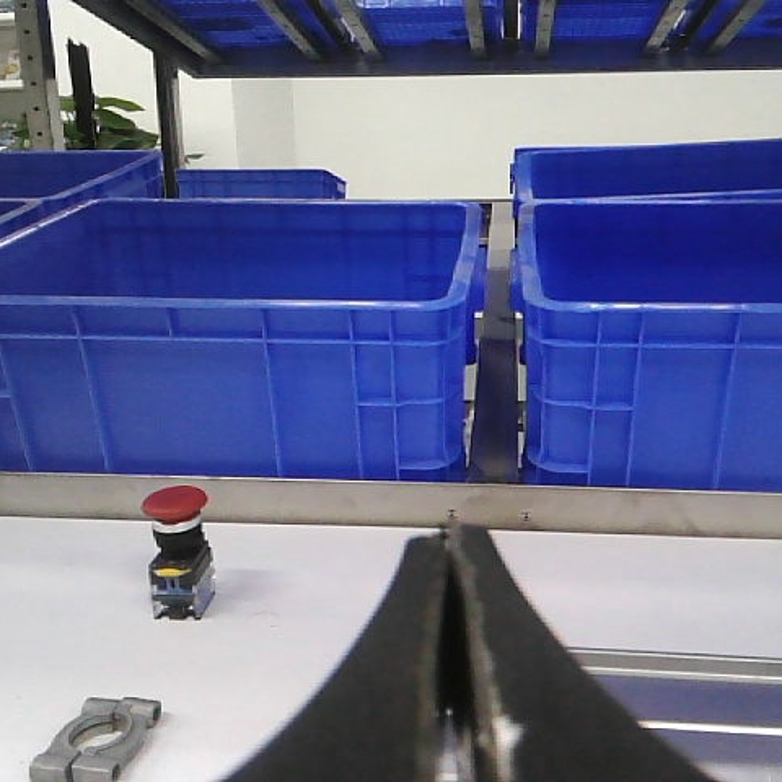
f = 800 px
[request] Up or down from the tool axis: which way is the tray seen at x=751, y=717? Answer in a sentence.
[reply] To aim directly at the tray seen at x=751, y=717, the end effector must shift, in its own frame, down.
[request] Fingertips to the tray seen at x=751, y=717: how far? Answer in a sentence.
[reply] The distance separating the tray seen at x=751, y=717 from the fingertips is 0.361 meters.
